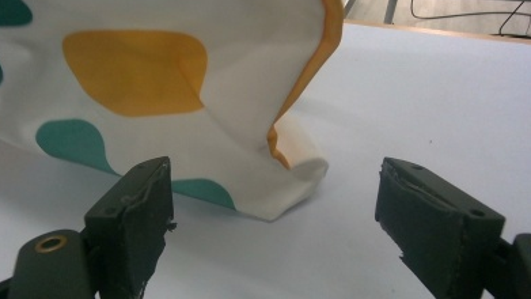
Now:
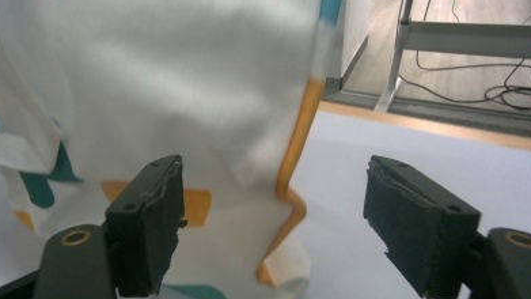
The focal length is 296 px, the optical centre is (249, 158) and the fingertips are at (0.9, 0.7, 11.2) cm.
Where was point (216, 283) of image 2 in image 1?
[215, 176]
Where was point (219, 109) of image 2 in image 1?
out of view
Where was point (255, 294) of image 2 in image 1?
[264, 183]
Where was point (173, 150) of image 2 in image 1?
out of view
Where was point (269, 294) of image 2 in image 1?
[280, 183]
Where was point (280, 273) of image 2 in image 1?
[294, 152]
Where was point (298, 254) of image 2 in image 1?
[311, 140]
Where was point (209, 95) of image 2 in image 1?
out of view
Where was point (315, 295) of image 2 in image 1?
[331, 189]
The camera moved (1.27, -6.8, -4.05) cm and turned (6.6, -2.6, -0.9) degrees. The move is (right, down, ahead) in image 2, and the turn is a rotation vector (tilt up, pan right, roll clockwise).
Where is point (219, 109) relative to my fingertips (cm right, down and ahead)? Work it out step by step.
Same point in image 1: out of view, so can't triangulate
Depth by eye ≈ 13.4 cm
Right of the camera = (x - centre x) × depth / focal length = (219 - 249) × 13.4 / 296 = -1.4 cm
Down from the camera = (y - centre y) × depth / focal length = (109 - 158) × 13.4 / 296 = -2.2 cm
Offset = (right, down, depth) - fingertips = (-1.4, -2.2, 13.4) - (0.9, 0.7, 11.2) = (-2.3, -2.9, 2.2) cm
Would the fingertips close on that exact spot? no
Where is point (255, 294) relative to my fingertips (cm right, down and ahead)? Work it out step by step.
Same point in image 1: (264, 183)
Lens distortion: small
Corrected for the turn = (264, 183) rotated by (-6.6, 2.6, 0.9) degrees = (277, 218)
Shift in y = 218 - 294 = -76 px
Pixels from centre = 218 - 158 = 60 px
Depth = (focal length × move down - pixels from centre × move ahead) / shift = (296 × (-6.8) - 60 × (-4.05)) / (-76) = (-2012.8 - (-243)) / (-76) = -1769.8 / (-76) = 23.3 cm
Right of the camera = (x - centre x) × depth / focal length = (255 - 249) × 23.3 / 296 = 0.5 cm
Down from the camera = (y - centre y) × depth / focal length = (294 - 158) × 23.3 / 296 = 10.7 cm
Offset = (right, down, depth) - fingertips = (0.5, 10.7, 23.3) - (0.9, 0.7, 11.2) = (-0.4, 10.0, 12.1) cm
Would the fingertips close on that exact spot? no
